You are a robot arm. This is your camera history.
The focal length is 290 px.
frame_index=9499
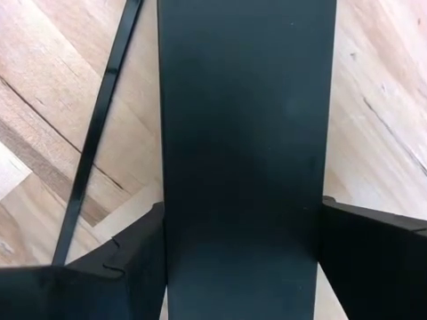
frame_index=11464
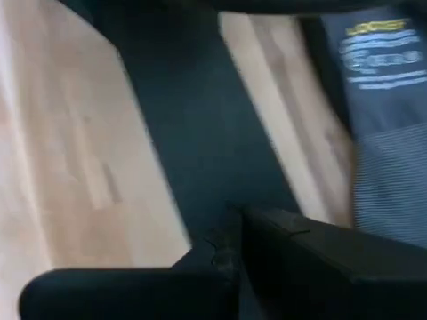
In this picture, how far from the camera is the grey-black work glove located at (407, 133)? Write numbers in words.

fifteen centimetres

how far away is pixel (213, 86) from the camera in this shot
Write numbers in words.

seventeen centimetres

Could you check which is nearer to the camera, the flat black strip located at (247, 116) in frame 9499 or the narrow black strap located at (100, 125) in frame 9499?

the flat black strip

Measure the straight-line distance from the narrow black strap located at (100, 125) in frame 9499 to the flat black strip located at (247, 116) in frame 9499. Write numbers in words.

five centimetres

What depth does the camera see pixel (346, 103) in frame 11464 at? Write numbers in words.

sixteen centimetres

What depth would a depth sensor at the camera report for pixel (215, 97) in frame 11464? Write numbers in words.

seventeen centimetres

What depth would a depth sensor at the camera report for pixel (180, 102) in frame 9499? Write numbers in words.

eight centimetres

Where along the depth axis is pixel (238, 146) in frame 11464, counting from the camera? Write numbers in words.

sixteen centimetres

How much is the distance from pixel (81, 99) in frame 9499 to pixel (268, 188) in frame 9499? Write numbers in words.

seven centimetres

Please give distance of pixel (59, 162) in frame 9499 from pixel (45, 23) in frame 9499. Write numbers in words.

five centimetres

